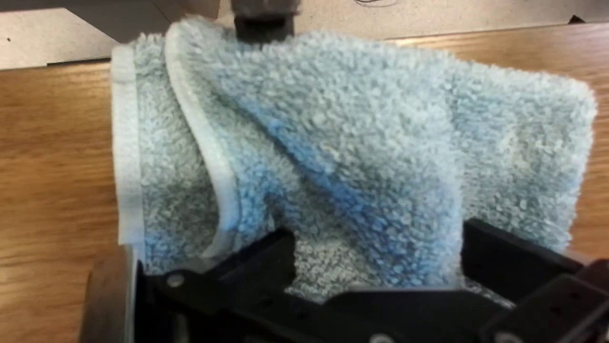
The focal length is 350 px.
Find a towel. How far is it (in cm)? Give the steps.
Pixel: (356, 105)
Edges: (113, 133), (574, 207)
Size in the image = sqrt((574 - 113)**2 + (207 - 133)**2) = 467 px
True size ~ 17.0 cm
Depth = focal length * true size / size in the image = 350 * 17.0 / 467 = 12.7 cm
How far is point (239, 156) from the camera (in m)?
0.124
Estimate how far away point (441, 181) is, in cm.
12.3
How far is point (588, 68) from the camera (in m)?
0.151
